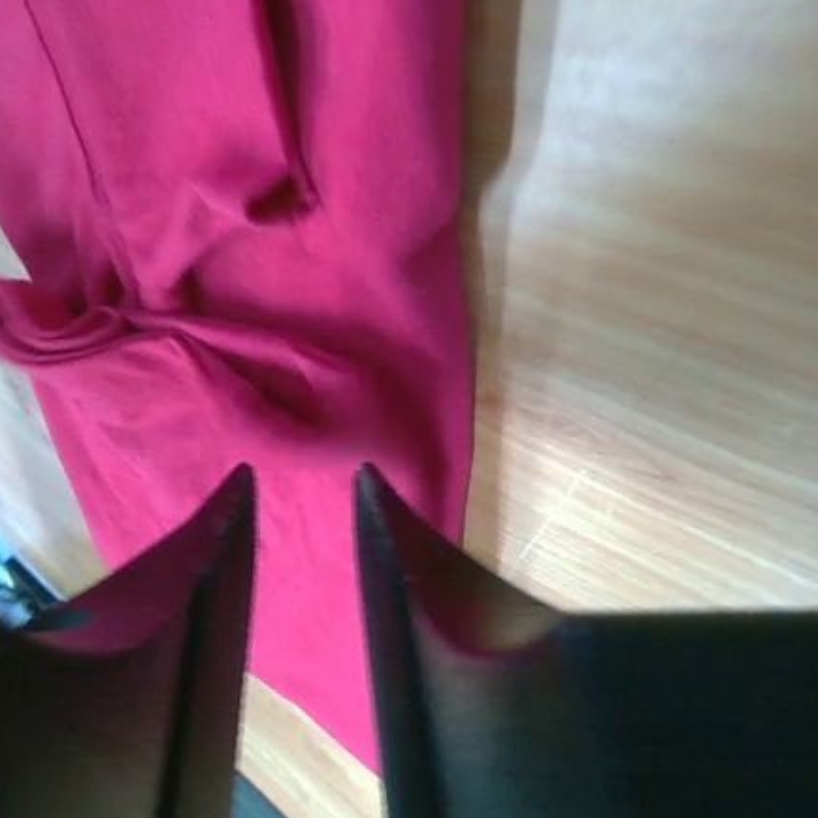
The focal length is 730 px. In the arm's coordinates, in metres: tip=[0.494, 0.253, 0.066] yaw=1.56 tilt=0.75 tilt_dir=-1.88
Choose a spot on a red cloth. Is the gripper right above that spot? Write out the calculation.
Red cloth: at (210, 112)
Where the gripper would land: (386, 408)
Gap right in the picture ~ -0.051 m
Gap up in the picture ~ 0.056 m
Picture right, in the arm's axes = (cos(yaw), sin(yaw)) = (cos(1.56), sin(1.56)) = (0.011, 1.000)
Picture up, in the arm's axes = (-sin(yaw), cos(yaw)) = (-1.000, 0.011)
Move = gap right * picture right + gap up * picture up = -0.051 * (0.011, 1.000) + 0.056 * (-1.000, 0.011) = (-0.057, -0.050) m
Target = tip + move = (0.494, 0.253) + (-0.057, -0.050) = (0.437, 0.203) m
Length of the move = sqrt((-0.057)**2 + (-0.050)**2) = 0.076 m
Lined up (within 0.02 m)? 0.076 >= 0.02, so no
